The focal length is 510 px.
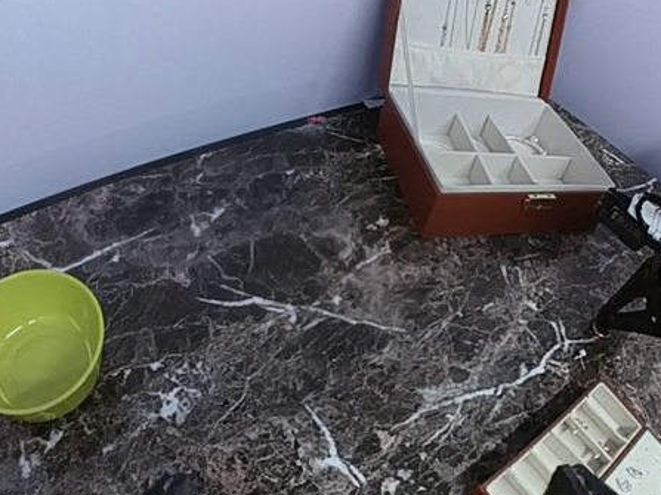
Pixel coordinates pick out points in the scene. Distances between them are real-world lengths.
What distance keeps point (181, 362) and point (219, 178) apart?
210 millimetres

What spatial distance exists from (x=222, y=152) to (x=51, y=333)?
0.268m

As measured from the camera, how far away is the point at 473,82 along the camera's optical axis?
583mm

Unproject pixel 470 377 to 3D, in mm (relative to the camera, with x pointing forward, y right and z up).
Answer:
(386, 111, -105)

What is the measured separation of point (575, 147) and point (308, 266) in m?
0.359

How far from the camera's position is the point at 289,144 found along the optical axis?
554mm

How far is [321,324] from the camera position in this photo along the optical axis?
40.3 cm

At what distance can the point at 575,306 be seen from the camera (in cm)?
45.2

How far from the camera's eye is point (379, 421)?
35.1 cm

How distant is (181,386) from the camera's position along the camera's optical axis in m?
0.347

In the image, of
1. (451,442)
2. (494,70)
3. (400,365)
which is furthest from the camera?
(494,70)

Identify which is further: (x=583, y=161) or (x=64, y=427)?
(x=583, y=161)

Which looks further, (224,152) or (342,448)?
(224,152)

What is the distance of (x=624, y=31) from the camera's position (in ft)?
2.184

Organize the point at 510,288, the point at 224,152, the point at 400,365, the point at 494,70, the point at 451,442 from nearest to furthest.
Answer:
the point at 451,442
the point at 400,365
the point at 510,288
the point at 224,152
the point at 494,70

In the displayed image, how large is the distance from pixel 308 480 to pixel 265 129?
41.2cm

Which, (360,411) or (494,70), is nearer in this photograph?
(360,411)

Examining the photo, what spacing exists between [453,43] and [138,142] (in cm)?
37.3

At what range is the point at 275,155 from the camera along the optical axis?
21.18 inches

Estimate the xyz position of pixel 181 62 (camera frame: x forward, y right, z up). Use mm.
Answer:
(464, -149, 180)

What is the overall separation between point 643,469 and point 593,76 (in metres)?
0.668

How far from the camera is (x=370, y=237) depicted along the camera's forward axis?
47.5cm

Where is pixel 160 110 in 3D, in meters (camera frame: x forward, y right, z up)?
(0.487, -0.175, 0.139)
